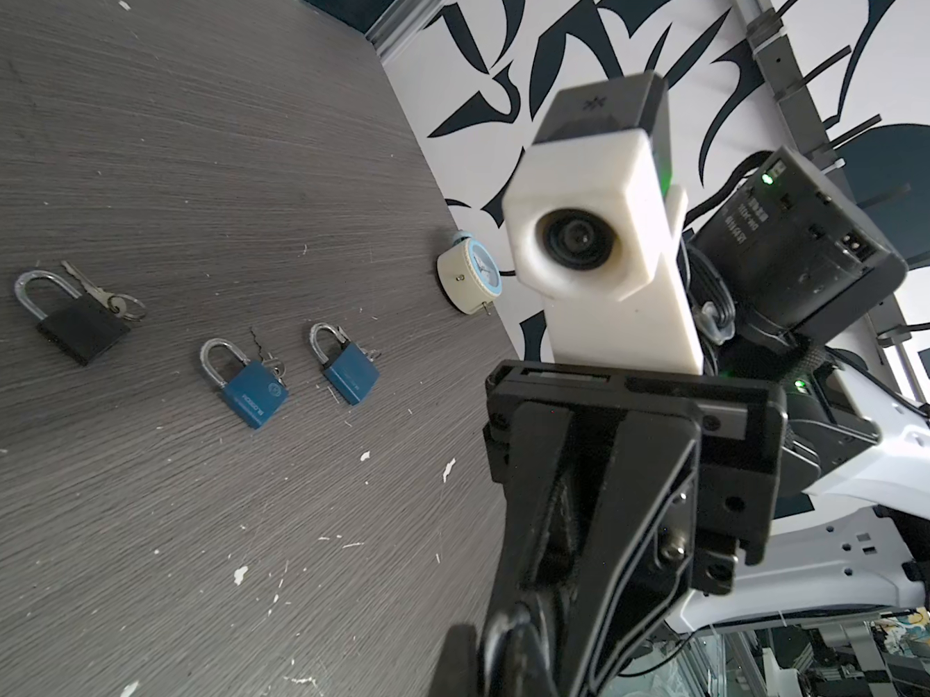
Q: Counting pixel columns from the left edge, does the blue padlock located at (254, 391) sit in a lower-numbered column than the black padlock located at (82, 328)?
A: No.
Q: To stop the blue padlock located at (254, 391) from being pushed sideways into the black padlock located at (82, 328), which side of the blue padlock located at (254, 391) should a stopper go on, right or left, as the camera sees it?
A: Left.
